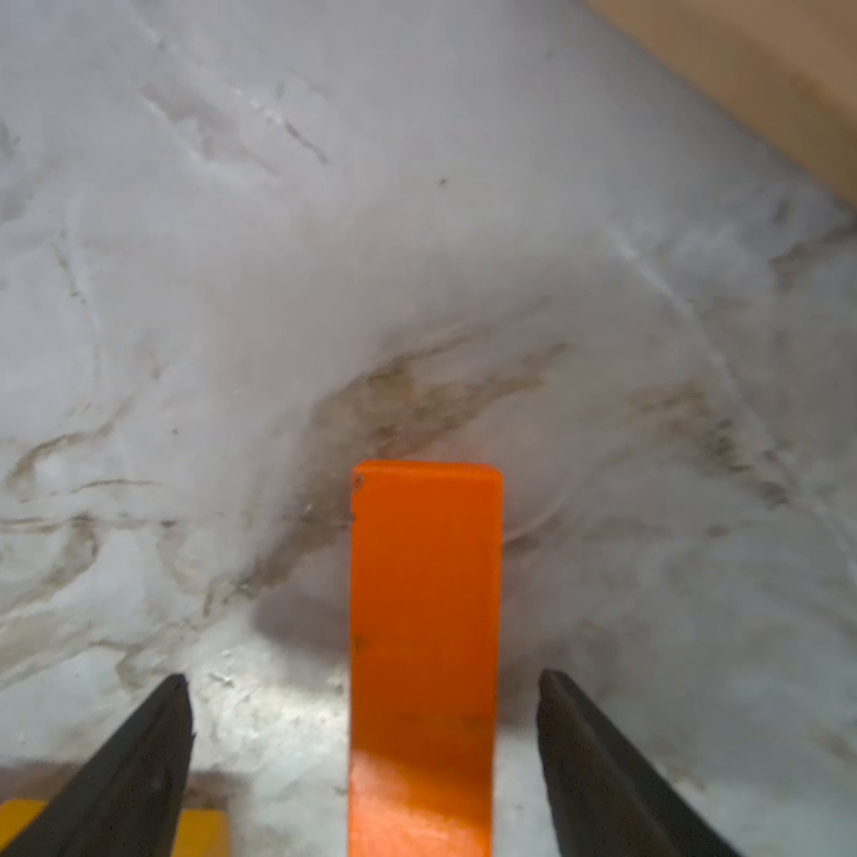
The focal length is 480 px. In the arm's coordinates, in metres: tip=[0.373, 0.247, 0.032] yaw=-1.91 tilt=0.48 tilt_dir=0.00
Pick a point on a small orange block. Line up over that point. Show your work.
Small orange block: at (422, 593)
Where the gripper would land: (370, 699)
Offset right in the picture ≈ 0.010 m
Offset up in the picture ≈ 0.020 m
Picture right, in the arm's axes = (cos(yaw), sin(yaw)) = (cos(-1.91), sin(-1.91)) = (-0.333, -0.943)
Picture up, in the arm's axes = (-sin(yaw), cos(yaw)) = (0.943, -0.333)
Move = offset right * picture right + offset up * picture up = 0.010 * (-0.333, -0.943) + 0.020 * (0.943, -0.333) = (0.016, -0.016) m
New position = tip + move = (0.373, 0.247) + (0.016, -0.016) = (0.389, 0.231) m
Length of the move = sqrt(0.016^2 + (-0.016)^2) = 0.023 m
Already lined up (within 0.02 m)? 0.023 >= 0.02, so no
